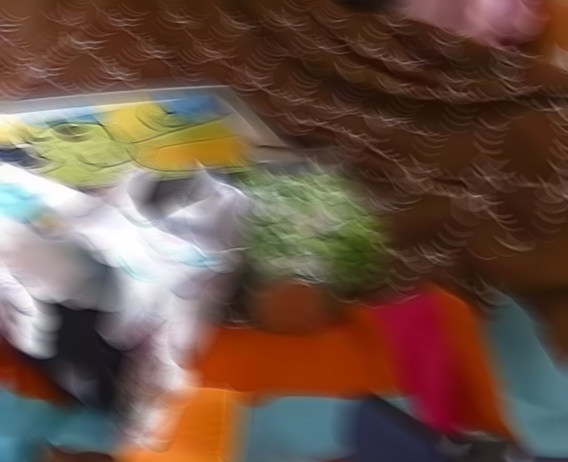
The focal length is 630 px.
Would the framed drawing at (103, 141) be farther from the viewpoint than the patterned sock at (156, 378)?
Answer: yes
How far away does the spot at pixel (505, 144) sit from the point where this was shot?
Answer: 50.4 cm
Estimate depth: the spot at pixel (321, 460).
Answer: 29.0 cm
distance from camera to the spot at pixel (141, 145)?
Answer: 64.2 cm
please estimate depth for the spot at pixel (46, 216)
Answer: 36.7 cm
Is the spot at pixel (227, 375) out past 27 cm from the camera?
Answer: yes
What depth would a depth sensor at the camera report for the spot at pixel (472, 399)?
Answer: 31.3 cm
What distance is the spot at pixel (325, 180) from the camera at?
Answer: 48.7 cm
